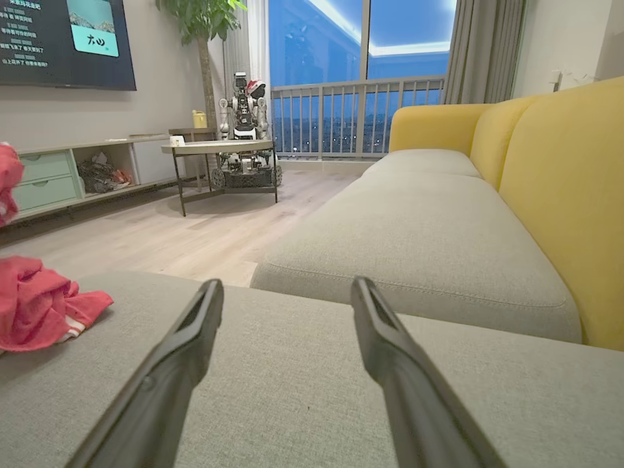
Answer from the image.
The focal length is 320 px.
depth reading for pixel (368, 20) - 3.00 meters
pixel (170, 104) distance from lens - 2.73 meters
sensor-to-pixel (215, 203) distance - 2.27 meters
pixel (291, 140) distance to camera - 3.64 meters
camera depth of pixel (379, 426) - 0.23 meters
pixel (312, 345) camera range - 0.31 meters
